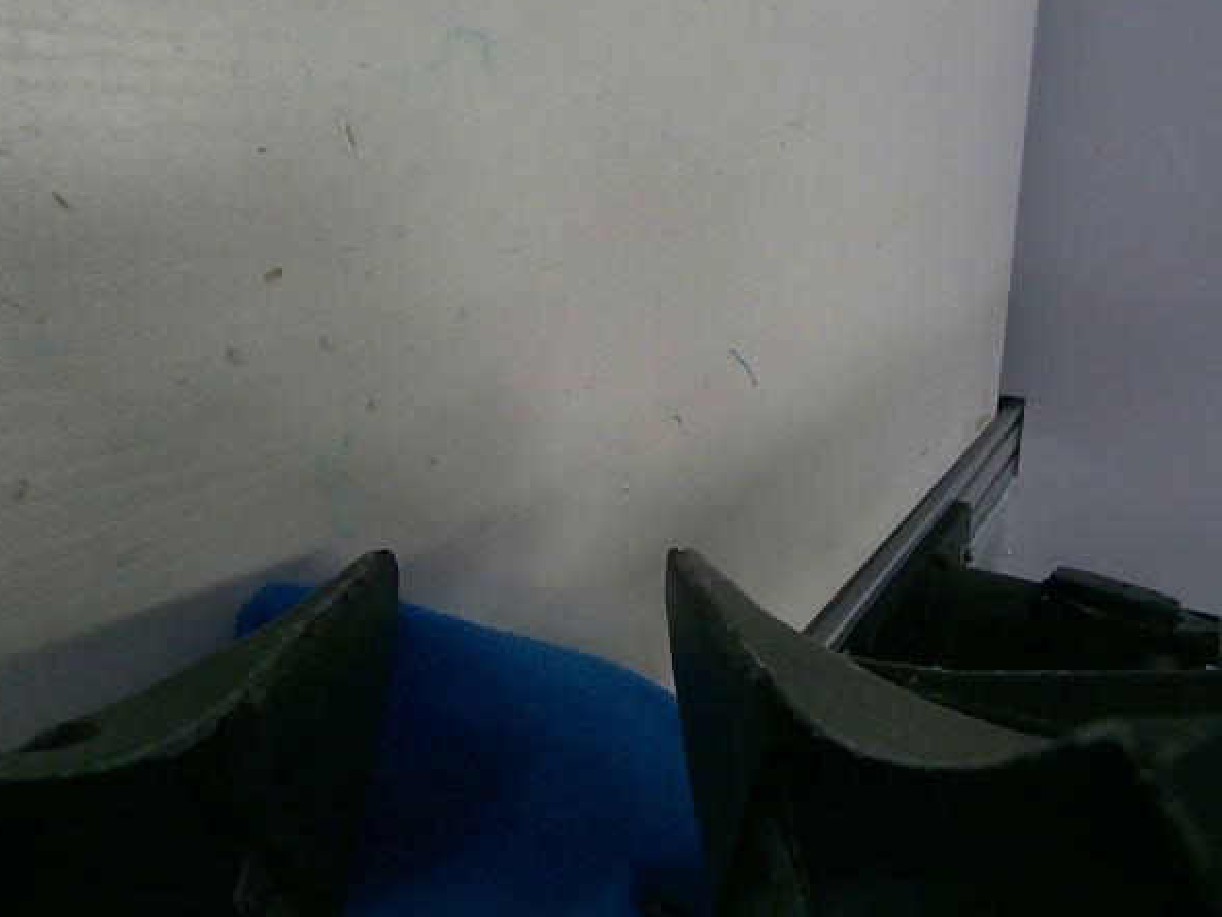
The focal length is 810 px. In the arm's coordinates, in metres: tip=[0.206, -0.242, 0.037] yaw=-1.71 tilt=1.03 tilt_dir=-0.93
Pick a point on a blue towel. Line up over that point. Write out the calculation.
Blue towel: pixel (532, 788)
Going straight down, the gripper lands at: (416, 525)
Gap right in the picture ≈ -0.003 m
Gap up in the picture ≈ -0.045 m
Picture right, in the arm's axes = (cos(yaw), sin(yaw)) = (cos(-1.71), sin(-1.71)) = (-0.139, -0.990)
Picture up, in the arm's axes = (-sin(yaw), cos(yaw)) = (0.990, -0.139)
Move = gap right × picture right + gap up × picture up = -0.003 × (-0.139, -0.990) + (-0.045) × (0.990, -0.139) = (-0.044, 0.009) m
Goal = tip + move = (0.206, -0.242) + (-0.044, 0.009) = (0.162, -0.233) m
Distance to move = √((-0.044)² + 0.009²) = 0.045 m
Lined up to begin with (within 0.02 m)? 0.045 ≥ 0.02, so no
